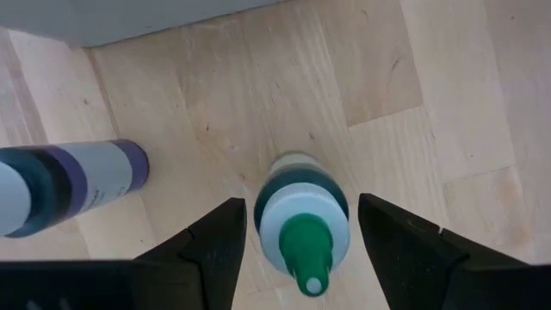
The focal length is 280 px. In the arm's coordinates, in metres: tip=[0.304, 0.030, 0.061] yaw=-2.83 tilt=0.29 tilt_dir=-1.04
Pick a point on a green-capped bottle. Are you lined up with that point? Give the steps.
Green-capped bottle: pixel (303, 226)
Going straight down, the gripper lands at: (303, 203)
Gap right in the image ≈ -0.001 m
Gap up in the image ≈ 0.003 m
Image right, in the arm's axes = (cos(yaw), sin(yaw)) = (cos(-2.83), sin(-2.83)) = (-0.952, -0.307)
Image up, in the arm's axes = (-sin(yaw), cos(yaw)) = (0.307, -0.952)
Move = gap right · image right + gap up · image up = -0.001 · (-0.952, -0.307) + 0.003 · (0.307, -0.952) = (0.002, -0.003) m
Goal = tip + move = (0.304, 0.030) + (0.002, -0.003) = (0.306, 0.027) m
Distance to move = √(0.002² + (-0.003)²) = 0.004 m
Lined up (within 0.02 m)? 0.004 < 0.02, so yes
